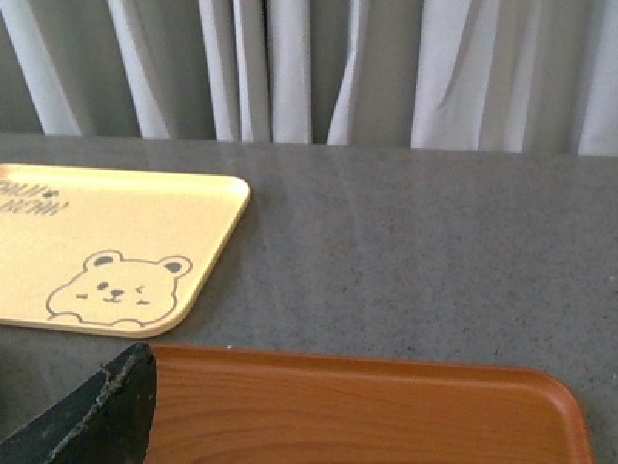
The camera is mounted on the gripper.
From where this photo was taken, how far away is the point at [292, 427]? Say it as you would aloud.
three hundred seventy-eight millimetres
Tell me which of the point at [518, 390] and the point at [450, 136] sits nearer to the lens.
the point at [518, 390]
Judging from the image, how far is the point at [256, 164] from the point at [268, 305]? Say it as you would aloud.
two hundred thirty-six millimetres
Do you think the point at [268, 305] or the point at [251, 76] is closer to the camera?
the point at [268, 305]
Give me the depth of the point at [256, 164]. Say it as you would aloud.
six hundred seventy-two millimetres
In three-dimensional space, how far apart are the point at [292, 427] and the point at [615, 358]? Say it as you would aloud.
two hundred twenty-four millimetres
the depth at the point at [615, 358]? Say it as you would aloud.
four hundred five millimetres
